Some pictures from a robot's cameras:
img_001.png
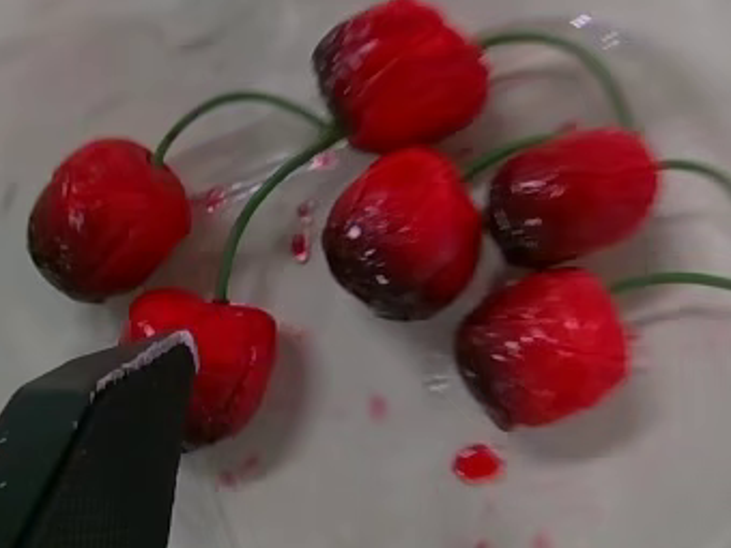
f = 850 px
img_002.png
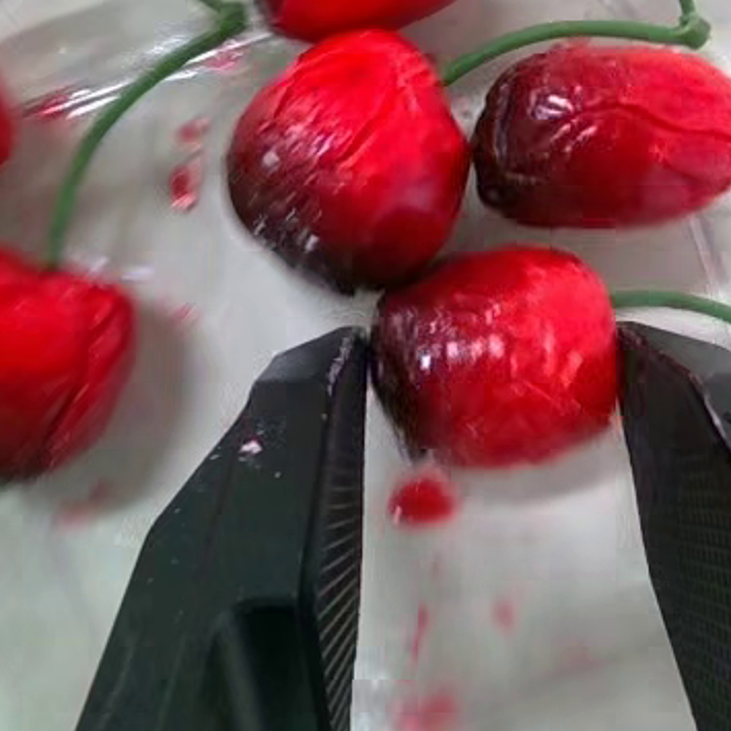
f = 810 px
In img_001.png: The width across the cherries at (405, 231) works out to twenty-eight millimetres.
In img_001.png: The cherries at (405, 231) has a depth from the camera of one hundred forty-six millimetres.
